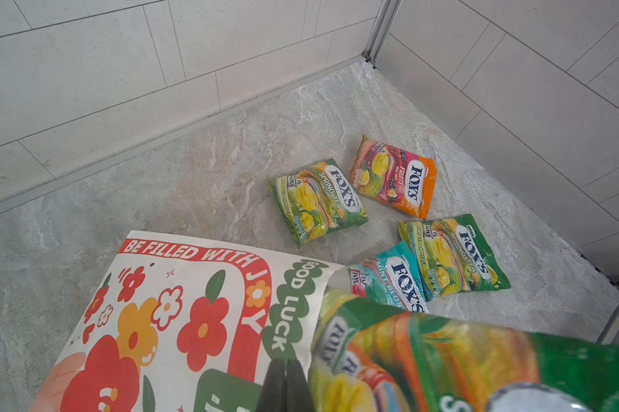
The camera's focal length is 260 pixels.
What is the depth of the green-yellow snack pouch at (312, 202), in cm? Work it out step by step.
True span: about 14.1 cm
Edges: (281, 214), (353, 188)
Span in pixels = sqrt((353 - 281)^2 + (214 - 188)^2) = 77 px
Distance = focal length * true span / span in pixels = 260 * 14.1 / 77 = 47.6 cm
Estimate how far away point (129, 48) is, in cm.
39.7
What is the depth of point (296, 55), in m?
0.60
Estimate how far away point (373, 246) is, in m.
0.46
